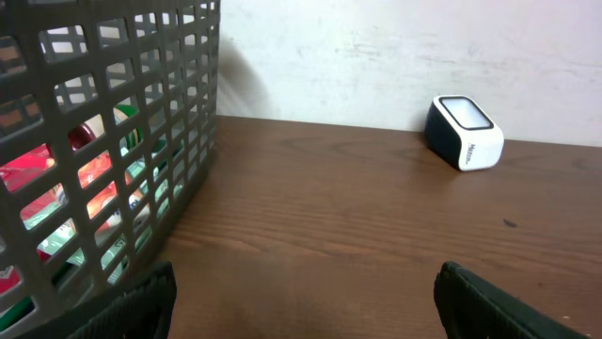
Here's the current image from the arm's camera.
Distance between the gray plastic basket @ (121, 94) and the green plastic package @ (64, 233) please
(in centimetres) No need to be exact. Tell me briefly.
Close to 9cm.

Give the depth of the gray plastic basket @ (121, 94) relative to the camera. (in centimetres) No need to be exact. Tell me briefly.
Close to 18cm.

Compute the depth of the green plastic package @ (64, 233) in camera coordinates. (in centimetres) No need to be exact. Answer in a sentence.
That's 17cm.

